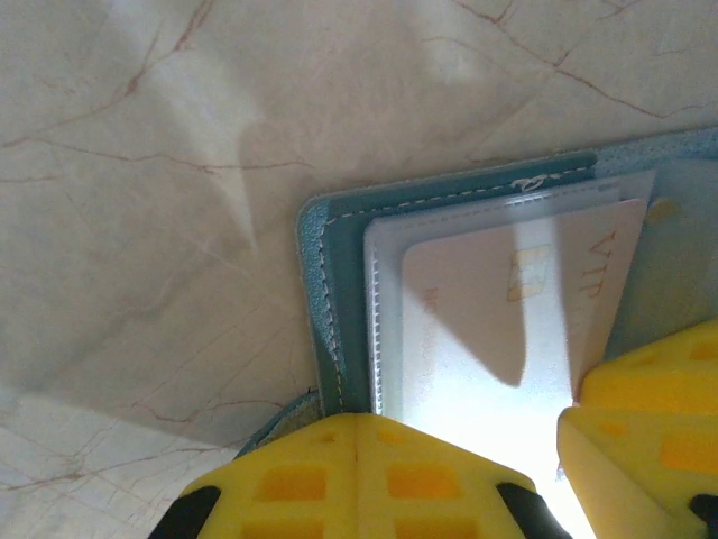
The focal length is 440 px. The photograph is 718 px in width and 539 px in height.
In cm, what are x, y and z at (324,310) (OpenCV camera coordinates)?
(-0.5, 0.7, 7.8)

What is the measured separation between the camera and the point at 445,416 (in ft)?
0.319

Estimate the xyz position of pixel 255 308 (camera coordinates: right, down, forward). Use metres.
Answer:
(-0.017, 0.007, 0.079)

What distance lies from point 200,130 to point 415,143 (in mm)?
35

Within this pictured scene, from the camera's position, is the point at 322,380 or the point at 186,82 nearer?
the point at 186,82

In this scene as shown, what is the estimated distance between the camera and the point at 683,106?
90 mm

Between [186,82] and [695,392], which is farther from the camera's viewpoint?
[695,392]

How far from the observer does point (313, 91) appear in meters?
0.066

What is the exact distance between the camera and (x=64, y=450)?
7.9 cm

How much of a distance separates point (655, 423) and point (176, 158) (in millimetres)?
96

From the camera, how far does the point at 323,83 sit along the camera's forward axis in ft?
0.217

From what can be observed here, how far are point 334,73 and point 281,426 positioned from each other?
68 mm

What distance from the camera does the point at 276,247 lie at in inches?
2.96

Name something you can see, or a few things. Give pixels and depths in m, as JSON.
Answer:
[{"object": "card", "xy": [481, 326], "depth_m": 0.088}]

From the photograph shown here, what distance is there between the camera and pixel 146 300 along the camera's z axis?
0.072 m

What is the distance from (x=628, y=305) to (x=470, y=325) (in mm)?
44

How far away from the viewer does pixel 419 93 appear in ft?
0.234
